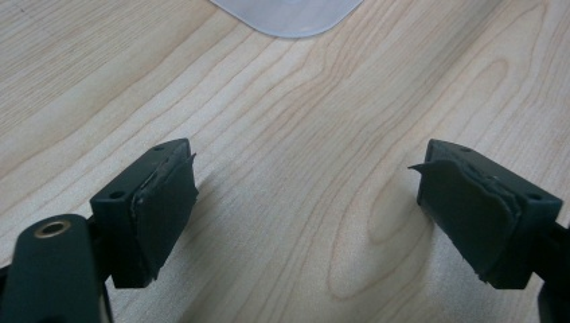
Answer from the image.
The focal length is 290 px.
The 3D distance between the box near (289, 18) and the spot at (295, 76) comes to 3.5 cm.
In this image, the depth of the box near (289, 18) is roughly 13.9 cm.
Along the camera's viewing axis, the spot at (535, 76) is 12.6 cm out.
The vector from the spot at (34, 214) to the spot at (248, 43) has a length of 10.5 cm.
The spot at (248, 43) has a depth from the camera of 13.2 cm.
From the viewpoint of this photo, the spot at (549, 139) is 11.3 cm away.
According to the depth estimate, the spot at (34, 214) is 10.0 cm from the camera.
